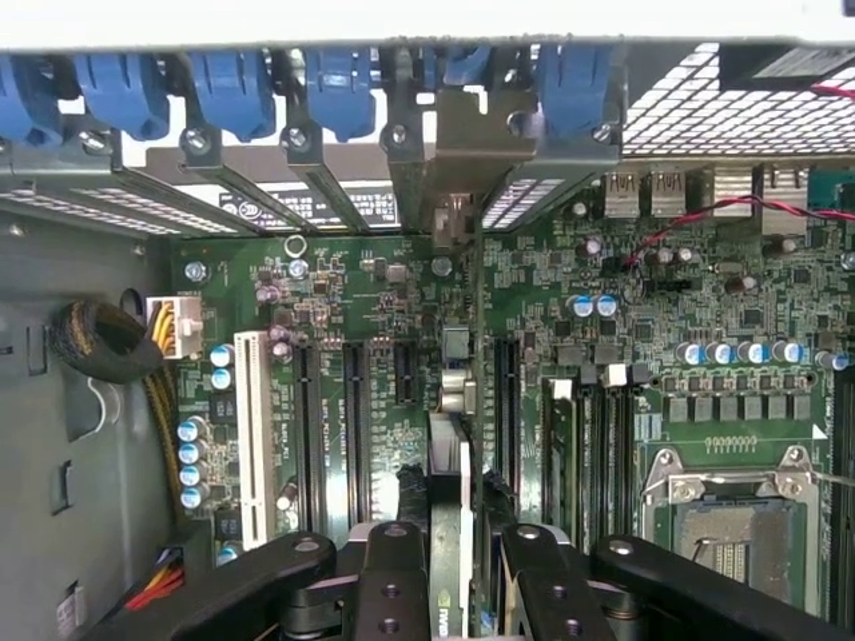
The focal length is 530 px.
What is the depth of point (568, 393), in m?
0.199
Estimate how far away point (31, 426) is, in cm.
14.6
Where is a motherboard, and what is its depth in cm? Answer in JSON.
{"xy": [655, 383], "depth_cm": 21.8}
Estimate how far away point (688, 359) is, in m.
0.216
